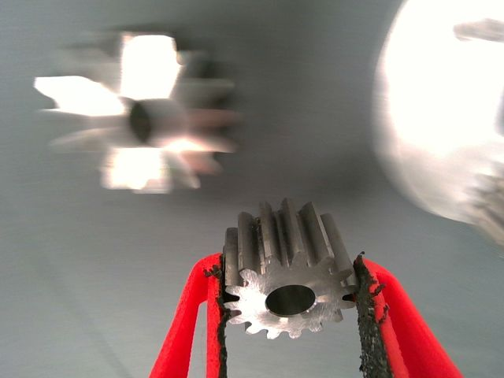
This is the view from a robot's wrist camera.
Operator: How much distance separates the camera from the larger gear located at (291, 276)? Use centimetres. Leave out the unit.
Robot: 8.4
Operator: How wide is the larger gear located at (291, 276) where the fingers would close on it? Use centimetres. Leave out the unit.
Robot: 3.5
